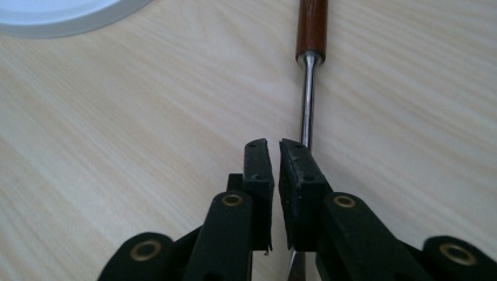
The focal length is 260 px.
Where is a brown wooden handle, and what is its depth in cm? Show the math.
Location: (313, 13)
Edges: (298, 28), (326, 30)
Apparent size = sqrt((326 - 298)^2 + (30 - 28)^2) = 28 px
Physical size: about 1.7 cm
Depth = focal length * physical size / apparent size = 260 * 1.7 / 28 = 15.8 cm
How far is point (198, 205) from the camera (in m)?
0.138
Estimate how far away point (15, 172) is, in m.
0.150
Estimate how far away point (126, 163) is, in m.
0.147
